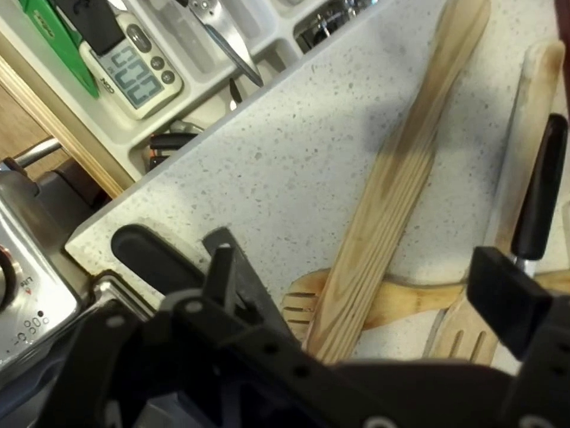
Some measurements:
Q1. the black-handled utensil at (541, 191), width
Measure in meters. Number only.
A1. 0.022

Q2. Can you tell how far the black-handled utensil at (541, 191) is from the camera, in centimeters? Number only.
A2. 33.0

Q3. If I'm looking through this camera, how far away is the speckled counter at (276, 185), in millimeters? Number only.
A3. 310

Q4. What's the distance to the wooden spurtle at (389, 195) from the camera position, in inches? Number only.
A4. 12.5

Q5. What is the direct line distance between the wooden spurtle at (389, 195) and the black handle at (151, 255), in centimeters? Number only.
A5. 17.3

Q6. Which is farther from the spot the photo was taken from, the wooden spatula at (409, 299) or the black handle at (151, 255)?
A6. wooden spatula

